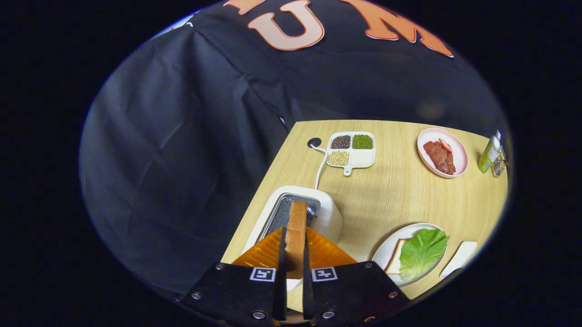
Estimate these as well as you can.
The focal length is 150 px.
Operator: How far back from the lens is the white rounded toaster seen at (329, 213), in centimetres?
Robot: 21.0 centimetres
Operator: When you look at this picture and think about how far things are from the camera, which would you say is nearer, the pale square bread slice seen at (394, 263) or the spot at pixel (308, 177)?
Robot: The pale square bread slice seen at (394, 263)
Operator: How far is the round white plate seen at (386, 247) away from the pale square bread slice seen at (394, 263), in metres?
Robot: 0.055 metres
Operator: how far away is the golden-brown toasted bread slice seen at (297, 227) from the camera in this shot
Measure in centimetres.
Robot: 12.8 centimetres
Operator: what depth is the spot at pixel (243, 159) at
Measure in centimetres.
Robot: 90.4 centimetres
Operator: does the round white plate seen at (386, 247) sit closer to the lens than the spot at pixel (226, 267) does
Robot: No
